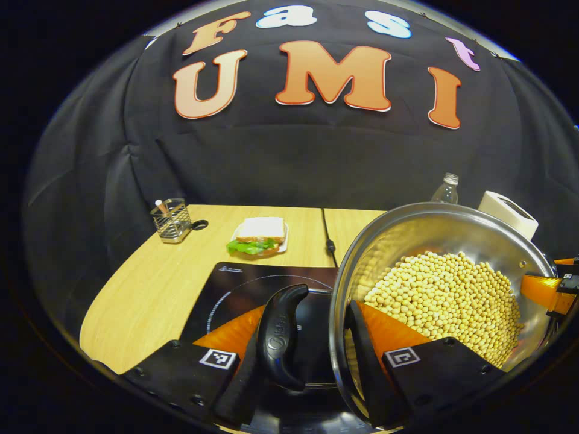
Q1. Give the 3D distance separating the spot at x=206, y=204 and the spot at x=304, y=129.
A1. approx. 516 millimeters

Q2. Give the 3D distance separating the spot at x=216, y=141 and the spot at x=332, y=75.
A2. approx. 446 millimeters

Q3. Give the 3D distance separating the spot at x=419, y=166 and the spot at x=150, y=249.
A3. approx. 879 millimeters

